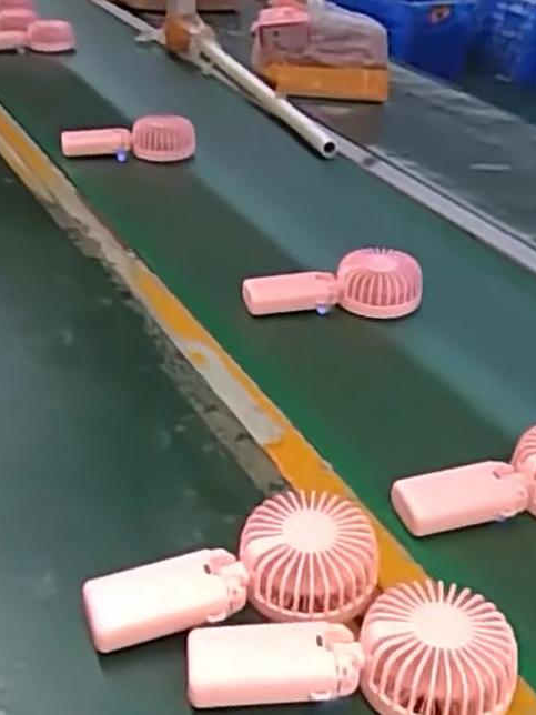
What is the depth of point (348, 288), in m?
0.862
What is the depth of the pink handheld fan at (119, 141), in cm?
119.1
